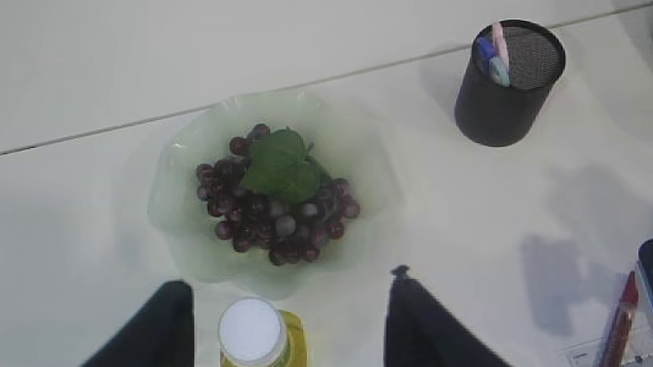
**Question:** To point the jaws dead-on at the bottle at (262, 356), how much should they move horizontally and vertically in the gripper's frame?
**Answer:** Left 0.013 m, down 0.158 m

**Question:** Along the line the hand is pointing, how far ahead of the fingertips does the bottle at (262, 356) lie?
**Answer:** ~0.187 m

